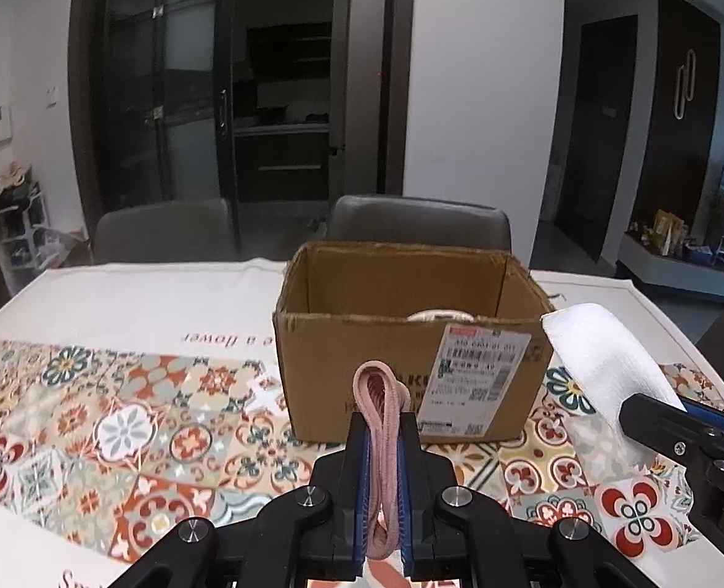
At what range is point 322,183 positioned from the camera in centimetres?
333.4

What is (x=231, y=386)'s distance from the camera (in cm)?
42.3

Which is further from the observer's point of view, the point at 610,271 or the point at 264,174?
the point at 264,174

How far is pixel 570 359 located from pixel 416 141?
1367 millimetres

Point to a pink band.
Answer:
(381, 402)

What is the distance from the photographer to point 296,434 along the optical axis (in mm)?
346

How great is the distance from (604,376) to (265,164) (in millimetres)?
3528

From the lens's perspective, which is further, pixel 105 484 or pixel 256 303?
pixel 256 303

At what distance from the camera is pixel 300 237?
2.737 metres

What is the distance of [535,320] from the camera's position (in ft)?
0.906

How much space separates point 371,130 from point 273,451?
141.6 cm

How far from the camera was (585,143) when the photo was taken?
275.1 cm

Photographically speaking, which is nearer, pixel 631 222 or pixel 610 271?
pixel 631 222

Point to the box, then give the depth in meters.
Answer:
(408,340), 0.285 meters

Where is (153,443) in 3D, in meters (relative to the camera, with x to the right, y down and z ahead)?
(-0.228, 0.155, 0.340)

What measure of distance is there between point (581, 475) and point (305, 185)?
10.977 feet

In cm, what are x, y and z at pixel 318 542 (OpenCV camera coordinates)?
(-1.0, 5.1, 6.5)

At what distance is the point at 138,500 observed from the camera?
0.908 feet

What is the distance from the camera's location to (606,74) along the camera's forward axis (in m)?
2.236
